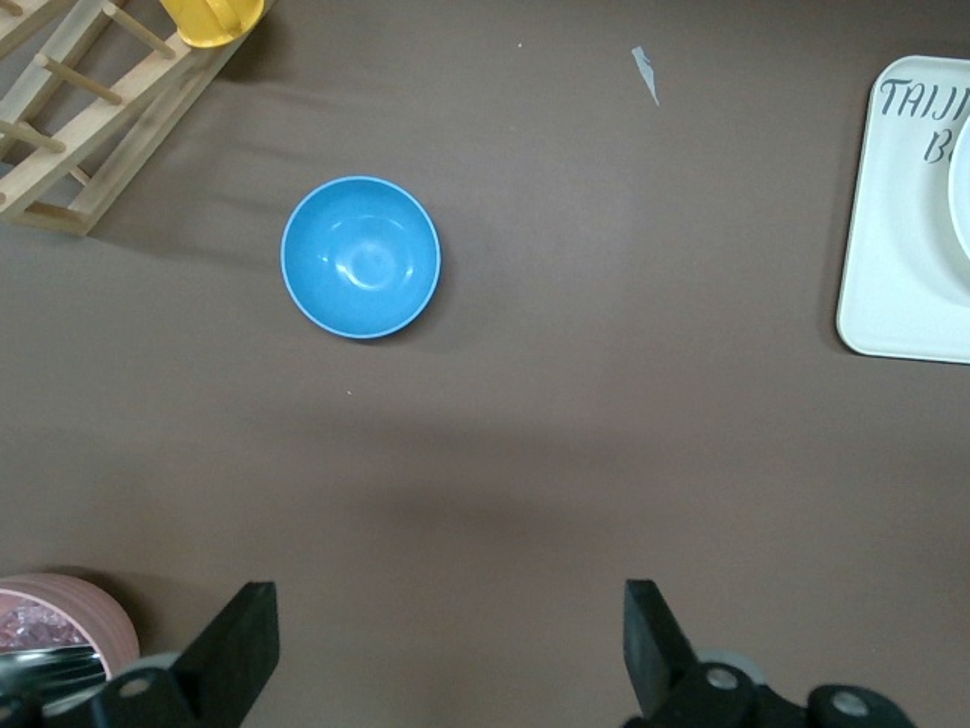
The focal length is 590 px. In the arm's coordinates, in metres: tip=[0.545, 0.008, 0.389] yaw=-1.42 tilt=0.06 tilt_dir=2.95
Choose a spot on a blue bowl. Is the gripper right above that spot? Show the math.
Blue bowl: pixel (361, 251)
Spot straight below the gripper: (487, 376)
Gap right in the image: about -0.112 m
Gap up in the image: about 0.118 m
Image right, in the arm's axes = (cos(yaw), sin(yaw)) = (cos(-1.42), sin(-1.42)) = (0.150, -0.989)
Image up, in the arm's axes = (-sin(yaw), cos(yaw)) = (0.989, 0.150)
Move = gap right * image right + gap up * image up = -0.112 * (0.150, -0.989) + 0.118 * (0.989, 0.150) = (0.100, 0.128) m
New position = tip + move = (0.545, 0.008) + (0.100, 0.128) = (0.645, 0.136) m
Distance to move = sqrt(0.100^2 + 0.128^2) = 0.162 m
Lined up (within 0.02 m)? 0.162 >= 0.02, so no
